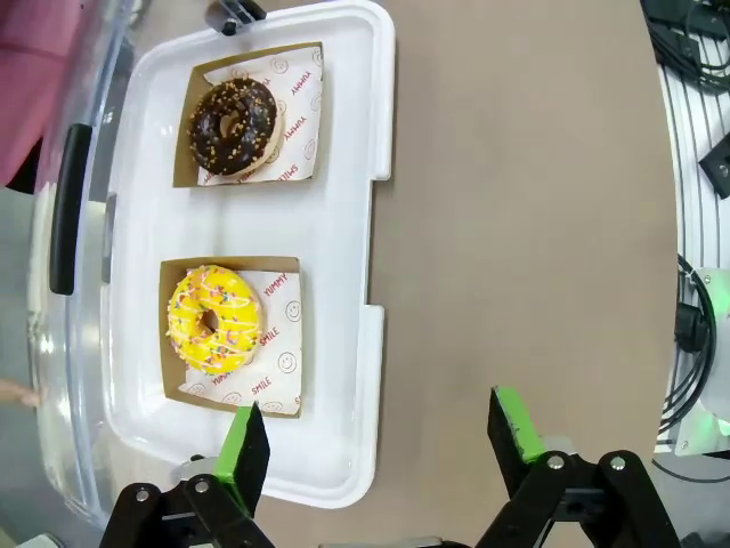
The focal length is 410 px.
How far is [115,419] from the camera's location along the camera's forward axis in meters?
0.384

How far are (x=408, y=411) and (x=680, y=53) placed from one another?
0.578 meters

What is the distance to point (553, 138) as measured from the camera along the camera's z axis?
30.6 cm

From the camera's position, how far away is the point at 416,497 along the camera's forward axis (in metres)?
0.327

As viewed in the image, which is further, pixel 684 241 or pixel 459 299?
pixel 684 241

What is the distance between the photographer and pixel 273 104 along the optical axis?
0.331 m

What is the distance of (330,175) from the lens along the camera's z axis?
0.343 metres

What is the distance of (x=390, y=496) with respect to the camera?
33.2cm

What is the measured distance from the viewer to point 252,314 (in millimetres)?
331

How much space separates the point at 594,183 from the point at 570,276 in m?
0.081

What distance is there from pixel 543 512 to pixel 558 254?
267 millimetres

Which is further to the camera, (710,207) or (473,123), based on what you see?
(710,207)

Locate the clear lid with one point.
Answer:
[69,344]

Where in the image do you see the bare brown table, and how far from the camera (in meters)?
[525, 206], 0.312 meters

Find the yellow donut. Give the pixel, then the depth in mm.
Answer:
(213,319), 358 mm

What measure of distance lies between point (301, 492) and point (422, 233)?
0.247 m

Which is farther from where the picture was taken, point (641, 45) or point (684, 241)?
point (684, 241)

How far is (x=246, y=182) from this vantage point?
0.355m

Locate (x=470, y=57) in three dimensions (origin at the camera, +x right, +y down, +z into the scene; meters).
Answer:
(0.095, -0.197, 0.322)

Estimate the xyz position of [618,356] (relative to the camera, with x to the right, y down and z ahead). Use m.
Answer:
(0.210, 0.064, 0.292)
